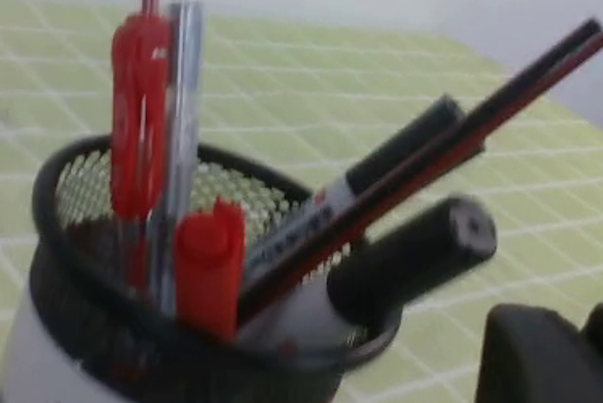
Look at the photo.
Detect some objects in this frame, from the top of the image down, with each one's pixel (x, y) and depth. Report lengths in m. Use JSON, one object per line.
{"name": "silver pen", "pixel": [186, 18], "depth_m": 0.250}
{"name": "black marker", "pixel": [332, 201], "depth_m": 0.241}
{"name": "black marker", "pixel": [456, 235], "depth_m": 0.184}
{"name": "red pen", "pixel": [207, 245], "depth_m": 0.191}

